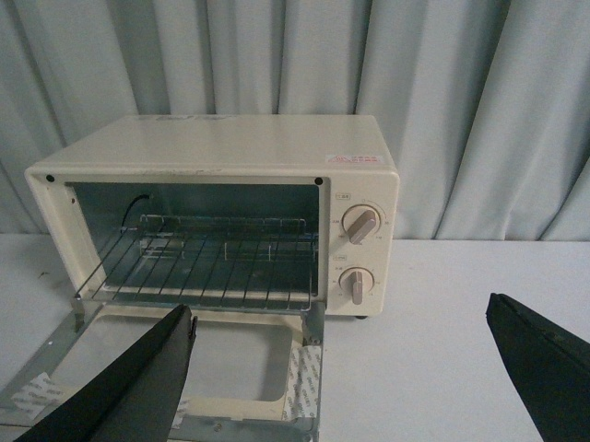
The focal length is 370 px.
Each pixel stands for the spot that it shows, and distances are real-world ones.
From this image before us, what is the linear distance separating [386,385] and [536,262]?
341mm

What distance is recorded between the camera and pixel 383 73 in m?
0.459

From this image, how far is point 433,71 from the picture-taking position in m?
0.457

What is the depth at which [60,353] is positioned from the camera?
0.409m

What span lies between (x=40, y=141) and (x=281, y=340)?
45.6 centimetres

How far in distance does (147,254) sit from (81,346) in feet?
0.434

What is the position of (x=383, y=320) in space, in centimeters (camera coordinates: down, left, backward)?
(11.8, -10.9, -45.2)

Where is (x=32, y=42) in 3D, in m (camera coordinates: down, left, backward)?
(-0.229, 0.328, -0.454)

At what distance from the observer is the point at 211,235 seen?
20.83 inches

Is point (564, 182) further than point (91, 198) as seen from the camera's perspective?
Yes

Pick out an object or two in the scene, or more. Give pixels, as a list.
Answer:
- oven (220, 146)

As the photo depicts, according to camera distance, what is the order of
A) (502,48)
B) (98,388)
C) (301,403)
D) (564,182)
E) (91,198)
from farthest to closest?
(564,182) > (502,48) > (91,198) > (301,403) > (98,388)

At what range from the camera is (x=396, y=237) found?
0.611 m

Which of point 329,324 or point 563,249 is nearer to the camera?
point 329,324

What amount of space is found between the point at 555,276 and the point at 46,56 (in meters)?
0.749

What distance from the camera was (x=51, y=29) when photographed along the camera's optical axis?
0.440 metres

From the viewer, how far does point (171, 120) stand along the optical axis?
48.5cm

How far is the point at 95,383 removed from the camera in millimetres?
70
